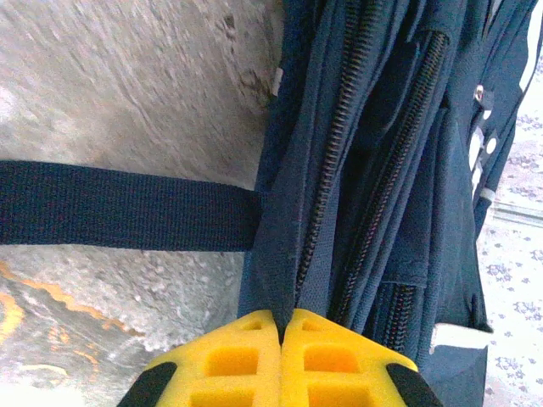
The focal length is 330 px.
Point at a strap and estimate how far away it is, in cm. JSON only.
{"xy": [53, 203], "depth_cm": 9.7}
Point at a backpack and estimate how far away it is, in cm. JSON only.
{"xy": [396, 101], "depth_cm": 11.7}
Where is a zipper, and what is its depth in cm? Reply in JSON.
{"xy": [421, 93], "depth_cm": 11.7}
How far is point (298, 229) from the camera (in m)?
0.09
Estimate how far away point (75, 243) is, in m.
0.10
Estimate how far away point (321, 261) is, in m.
0.11
